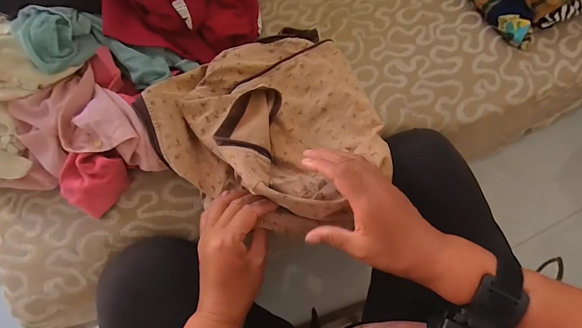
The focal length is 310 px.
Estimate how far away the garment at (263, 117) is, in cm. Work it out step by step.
Edge pixels: (255, 42), (349, 229)
Physical size ≈ 27.6 cm
Apparent size = √((349 - 255)² + (229 - 42)²) = 209 px
Distance from the camera = focal length · physical size / apparent size = 310 · 27.6 / 209 = 40.9 cm
